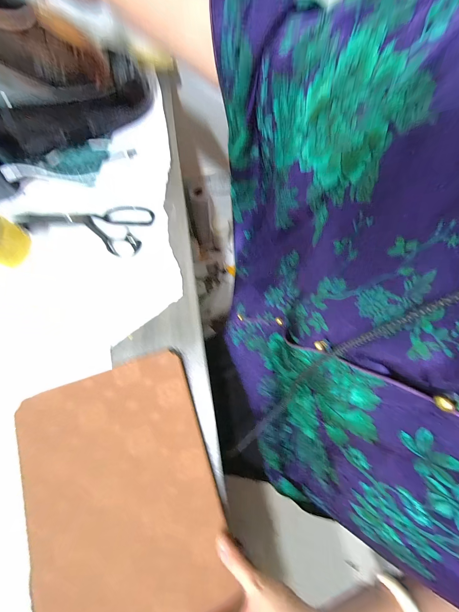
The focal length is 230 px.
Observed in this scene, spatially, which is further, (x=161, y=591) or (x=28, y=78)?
(x=28, y=78)

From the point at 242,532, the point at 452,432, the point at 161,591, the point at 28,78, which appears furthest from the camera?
the point at 242,532

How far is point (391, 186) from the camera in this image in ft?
0.577

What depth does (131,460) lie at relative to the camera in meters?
0.308

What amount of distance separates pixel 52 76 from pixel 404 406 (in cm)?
60.8

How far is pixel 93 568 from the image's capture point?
27.6 cm

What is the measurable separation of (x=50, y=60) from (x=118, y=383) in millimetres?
482

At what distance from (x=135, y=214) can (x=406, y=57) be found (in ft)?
1.220

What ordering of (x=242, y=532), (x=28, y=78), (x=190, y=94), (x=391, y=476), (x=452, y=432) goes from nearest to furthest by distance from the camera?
(x=452, y=432) → (x=391, y=476) → (x=28, y=78) → (x=190, y=94) → (x=242, y=532)

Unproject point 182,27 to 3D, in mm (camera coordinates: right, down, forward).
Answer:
(-65, -386, 318)

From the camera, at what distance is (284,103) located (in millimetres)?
246

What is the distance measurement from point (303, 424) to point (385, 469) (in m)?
0.112

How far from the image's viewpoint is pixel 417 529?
0.518 feet

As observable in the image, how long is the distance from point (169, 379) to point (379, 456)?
9.87 inches

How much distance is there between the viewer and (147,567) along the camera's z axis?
0.276m

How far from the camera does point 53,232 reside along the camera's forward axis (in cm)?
40.9

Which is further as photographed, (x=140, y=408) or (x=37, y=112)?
(x=37, y=112)

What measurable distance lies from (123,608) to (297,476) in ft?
0.821

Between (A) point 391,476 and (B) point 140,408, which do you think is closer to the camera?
(A) point 391,476

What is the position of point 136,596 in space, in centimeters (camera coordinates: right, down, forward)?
(-10.8, 33.7, 26.7)

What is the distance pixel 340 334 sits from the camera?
0.684ft

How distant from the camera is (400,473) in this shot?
166 millimetres

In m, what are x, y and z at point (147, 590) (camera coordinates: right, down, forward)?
(-0.096, 0.331, 0.267)
